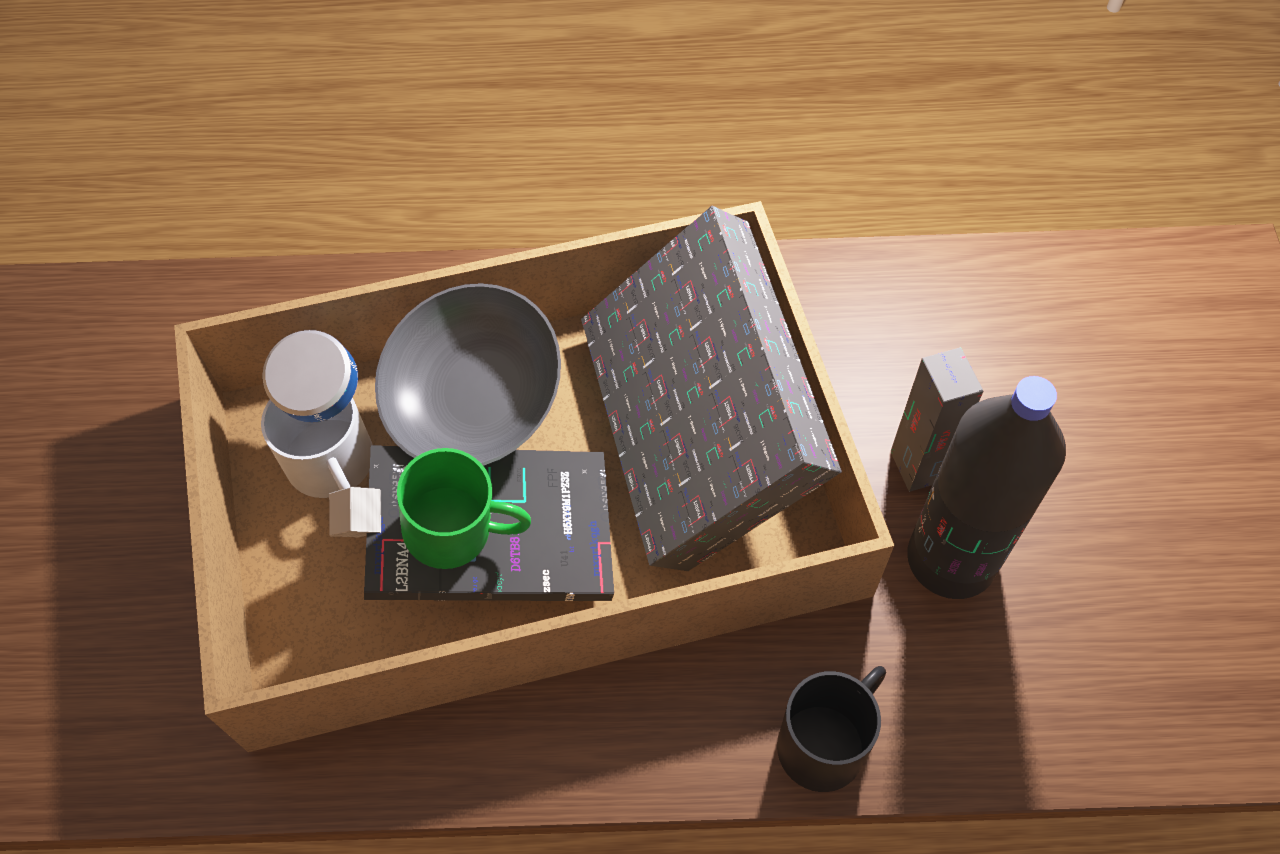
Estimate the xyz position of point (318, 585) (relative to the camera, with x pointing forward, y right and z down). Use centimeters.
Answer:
(119.4, -31.2, 15.4)

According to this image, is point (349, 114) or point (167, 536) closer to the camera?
point (167, 536)

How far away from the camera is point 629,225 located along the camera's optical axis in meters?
2.341

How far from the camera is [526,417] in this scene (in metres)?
1.185

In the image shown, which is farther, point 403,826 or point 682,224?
point 682,224

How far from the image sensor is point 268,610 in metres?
1.182

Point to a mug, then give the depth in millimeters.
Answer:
(829, 729), 1115 millimeters

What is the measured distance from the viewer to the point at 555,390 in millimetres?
1149

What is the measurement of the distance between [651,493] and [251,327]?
0.432 metres

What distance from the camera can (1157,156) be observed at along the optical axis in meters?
2.401

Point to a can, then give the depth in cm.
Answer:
(310, 376), 116.9 cm

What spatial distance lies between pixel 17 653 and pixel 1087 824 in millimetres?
1434

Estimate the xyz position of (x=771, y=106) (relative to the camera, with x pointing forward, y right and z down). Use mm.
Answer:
(2484, 266, -648)

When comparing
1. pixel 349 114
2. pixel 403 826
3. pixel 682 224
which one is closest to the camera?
pixel 403 826

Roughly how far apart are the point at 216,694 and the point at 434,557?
0.212 meters

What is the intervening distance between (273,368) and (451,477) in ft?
0.695

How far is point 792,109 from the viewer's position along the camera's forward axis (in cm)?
247.9

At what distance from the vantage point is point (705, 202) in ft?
7.759

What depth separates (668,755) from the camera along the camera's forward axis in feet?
3.641
